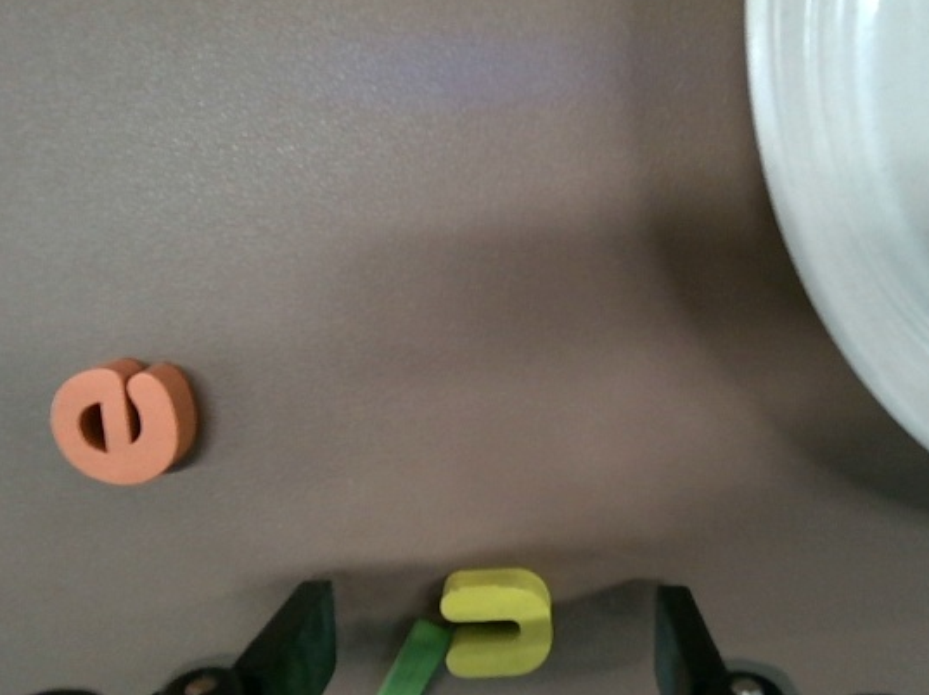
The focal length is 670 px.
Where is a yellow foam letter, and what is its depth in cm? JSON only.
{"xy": [499, 605], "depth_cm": 14.5}
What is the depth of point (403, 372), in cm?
14.0
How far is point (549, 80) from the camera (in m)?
0.126
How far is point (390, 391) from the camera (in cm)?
14.0
